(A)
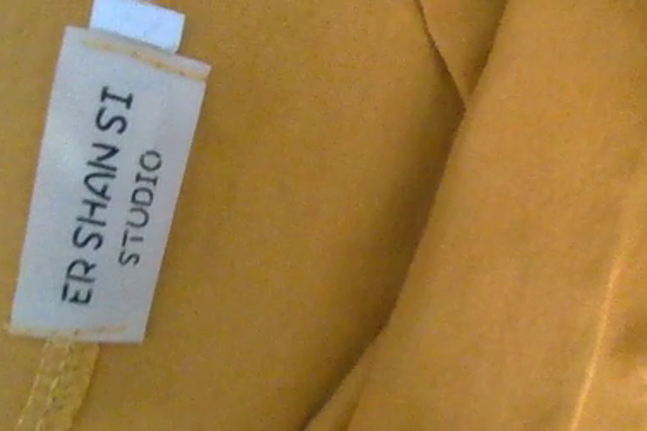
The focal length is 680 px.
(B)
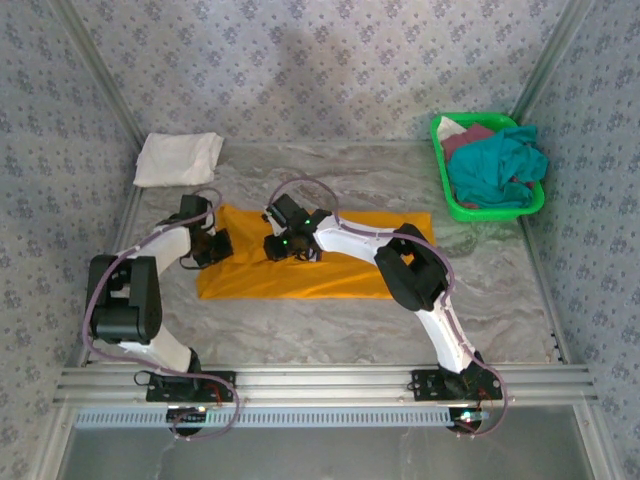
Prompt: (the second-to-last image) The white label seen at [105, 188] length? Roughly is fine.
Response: My estimate is 43 mm.

